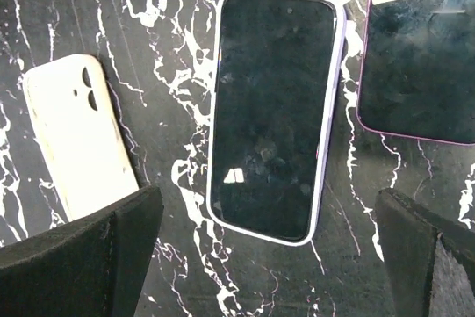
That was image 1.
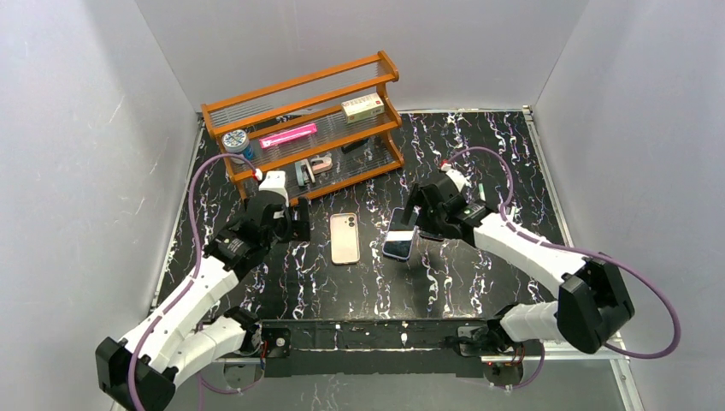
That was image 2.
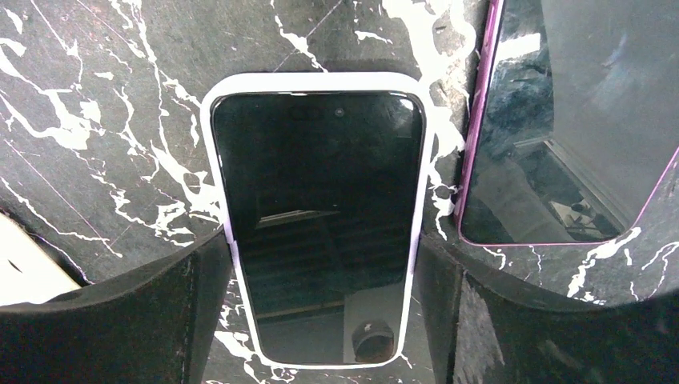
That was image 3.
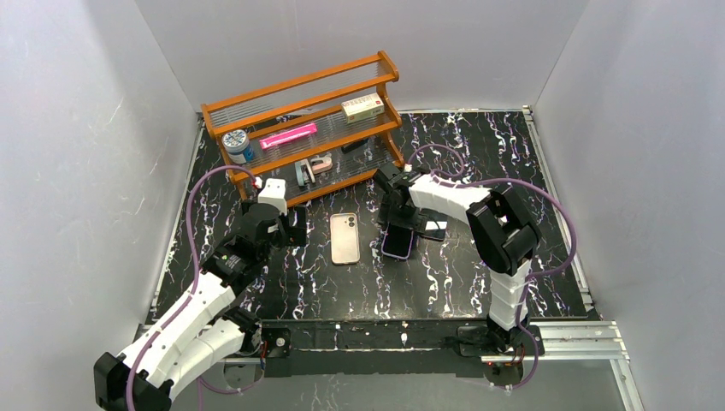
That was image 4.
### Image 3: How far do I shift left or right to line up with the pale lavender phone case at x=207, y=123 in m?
Left by 0.036 metres

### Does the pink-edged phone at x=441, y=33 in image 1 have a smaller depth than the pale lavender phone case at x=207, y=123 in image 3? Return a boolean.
False

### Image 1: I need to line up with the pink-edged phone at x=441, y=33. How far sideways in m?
Right by 0.085 metres

